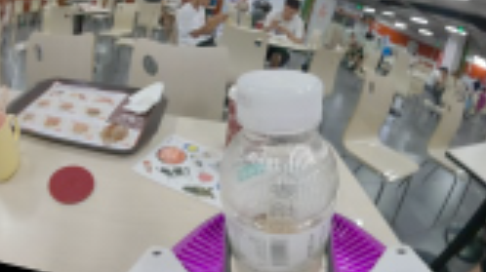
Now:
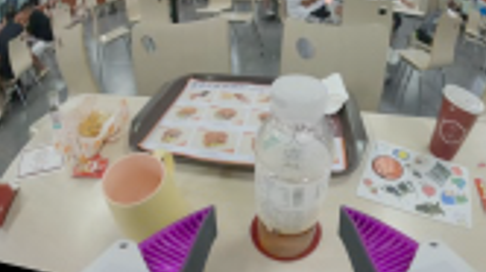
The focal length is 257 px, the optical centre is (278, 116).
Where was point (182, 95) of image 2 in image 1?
[47, 92]
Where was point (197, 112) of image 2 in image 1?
[49, 104]
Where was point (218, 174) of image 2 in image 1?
[46, 144]
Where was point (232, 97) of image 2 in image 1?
[76, 96]
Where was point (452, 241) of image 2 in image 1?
hidden
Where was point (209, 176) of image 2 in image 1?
[39, 145]
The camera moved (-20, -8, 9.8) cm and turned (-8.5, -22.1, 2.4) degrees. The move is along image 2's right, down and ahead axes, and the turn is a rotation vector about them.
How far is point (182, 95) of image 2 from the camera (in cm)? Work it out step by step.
In image 1: (47, 92)
Lens distortion: too large to triangulate
Depth by eye ≈ 57.2 cm
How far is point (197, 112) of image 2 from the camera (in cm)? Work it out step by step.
In image 1: (49, 104)
Lens distortion: too large to triangulate
Depth by eye ≈ 51.0 cm
